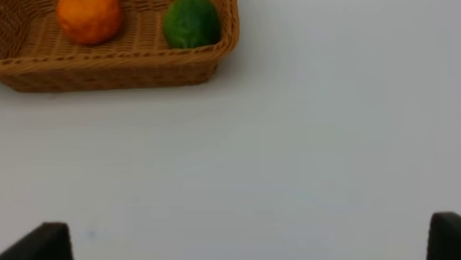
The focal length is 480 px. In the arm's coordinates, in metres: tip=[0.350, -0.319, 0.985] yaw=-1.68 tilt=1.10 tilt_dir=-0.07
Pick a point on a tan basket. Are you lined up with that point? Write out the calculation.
Tan basket: at (105, 67)
Spot straight below the gripper: below the picture
Error right in the picture ≈ -0.144 m
Error up in the picture ≈ 0.296 m
Picture right, in the arm's axes = (cos(yaw), sin(yaw)) = (cos(-1.68), sin(-1.68)) = (-0.109, -0.994)
Picture up, in the arm's axes = (-sin(yaw), cos(yaw)) = (0.994, -0.109)
Move = error right · picture right + error up · picture up = -0.144 · (-0.109, -0.994) + 0.296 · (0.994, -0.109) = (0.310, 0.111) m
Goal = tip + move = (0.350, -0.319) + (0.310, 0.111) = (0.660, -0.208) m
Length of the move = √(0.310² + 0.111²) = 0.329 m
Lined up (within 0.02 m)? 0.329 ≥ 0.02, so no
